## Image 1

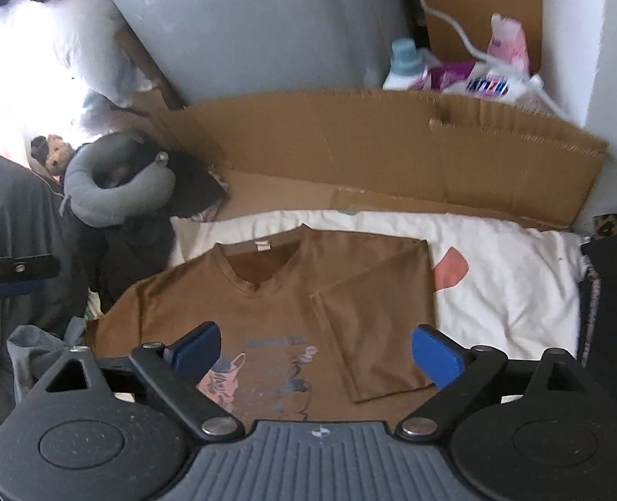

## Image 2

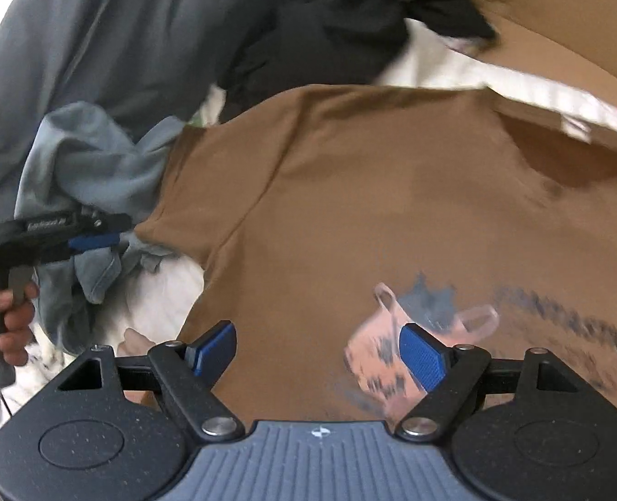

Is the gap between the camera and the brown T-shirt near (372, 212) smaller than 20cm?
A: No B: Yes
A

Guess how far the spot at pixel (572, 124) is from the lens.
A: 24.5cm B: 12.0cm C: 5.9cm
A

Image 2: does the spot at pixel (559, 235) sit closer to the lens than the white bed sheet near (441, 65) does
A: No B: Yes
B

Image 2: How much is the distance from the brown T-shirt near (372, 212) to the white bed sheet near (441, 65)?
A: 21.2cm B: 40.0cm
A

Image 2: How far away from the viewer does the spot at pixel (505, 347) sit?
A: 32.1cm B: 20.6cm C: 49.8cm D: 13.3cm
B

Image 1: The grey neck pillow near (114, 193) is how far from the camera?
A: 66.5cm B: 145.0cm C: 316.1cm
A

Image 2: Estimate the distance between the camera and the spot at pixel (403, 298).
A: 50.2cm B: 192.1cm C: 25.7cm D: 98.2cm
C

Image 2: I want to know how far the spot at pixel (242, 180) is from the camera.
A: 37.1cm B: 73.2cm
A

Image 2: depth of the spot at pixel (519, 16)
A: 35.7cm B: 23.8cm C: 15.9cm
A

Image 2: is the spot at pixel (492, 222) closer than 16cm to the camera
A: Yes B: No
B

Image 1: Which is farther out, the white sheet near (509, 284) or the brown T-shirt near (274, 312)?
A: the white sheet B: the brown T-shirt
B

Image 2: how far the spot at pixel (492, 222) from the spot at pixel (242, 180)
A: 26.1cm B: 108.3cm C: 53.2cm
A

